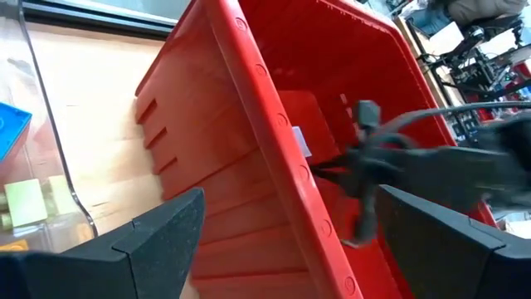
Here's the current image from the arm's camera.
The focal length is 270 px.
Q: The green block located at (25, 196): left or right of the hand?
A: Pretty sure it's left.
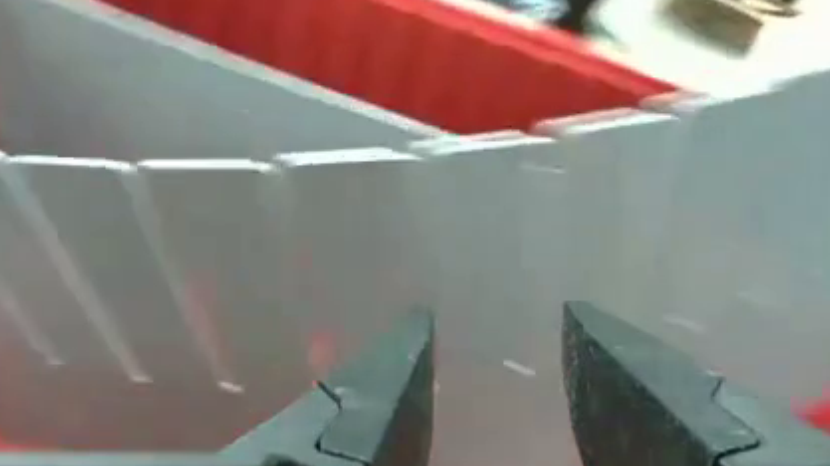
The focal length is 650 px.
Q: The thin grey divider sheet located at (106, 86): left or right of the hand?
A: Pretty sure it's left.
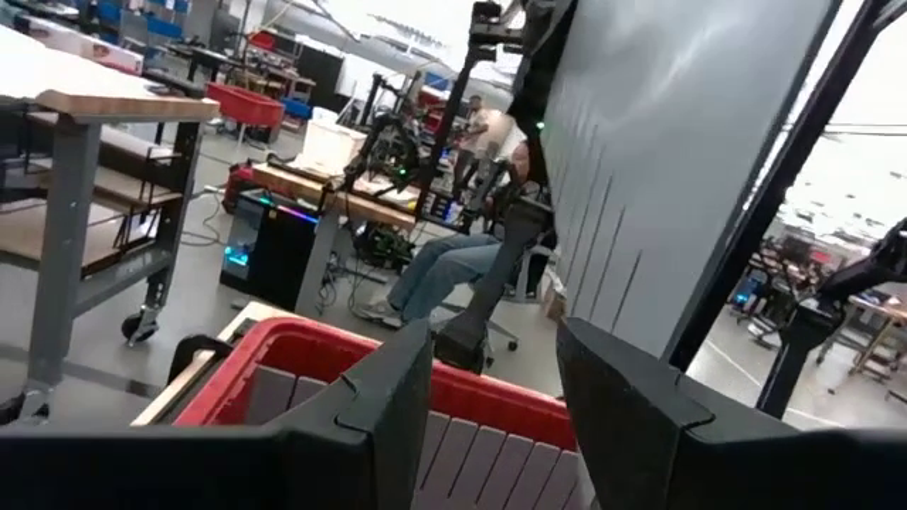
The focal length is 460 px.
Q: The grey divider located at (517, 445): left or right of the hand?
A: Pretty sure it's right.
